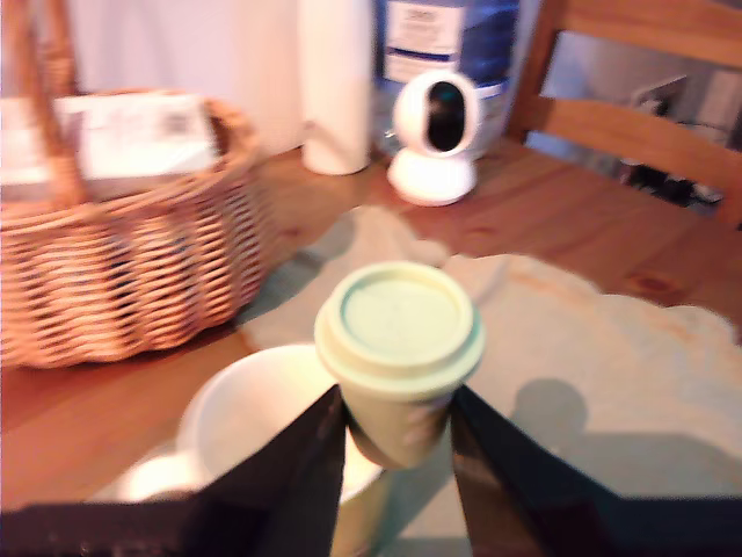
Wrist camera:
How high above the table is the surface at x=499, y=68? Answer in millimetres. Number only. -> 102
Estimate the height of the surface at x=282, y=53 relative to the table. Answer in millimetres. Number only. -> 101
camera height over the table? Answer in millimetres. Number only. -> 245
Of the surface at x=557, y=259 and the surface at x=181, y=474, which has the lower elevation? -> surface at x=557, y=259
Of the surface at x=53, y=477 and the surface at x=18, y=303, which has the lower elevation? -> surface at x=53, y=477
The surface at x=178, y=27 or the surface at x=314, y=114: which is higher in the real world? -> surface at x=178, y=27
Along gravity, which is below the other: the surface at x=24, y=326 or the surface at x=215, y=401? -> surface at x=24, y=326
